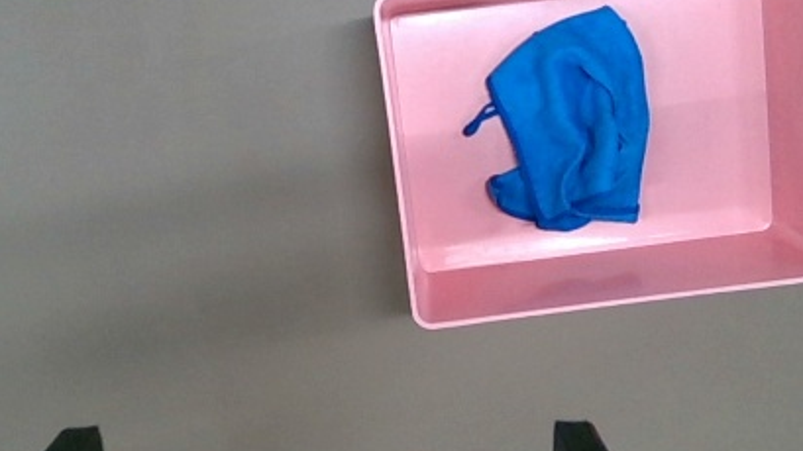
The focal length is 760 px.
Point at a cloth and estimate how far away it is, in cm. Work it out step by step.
Position in the image: (568, 89)
Edges: (544, 29), (570, 230)
Size in the image = √((570 - 544)² + (230 - 29)²) = 203 px
Actual size ≈ 16.0 cm
Depth = focal length × actual size / size in the image = 760 × 16.0 / 203 = 59.9 cm
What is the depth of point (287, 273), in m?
0.640
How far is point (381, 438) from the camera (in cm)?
66.4
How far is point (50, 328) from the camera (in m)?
0.649
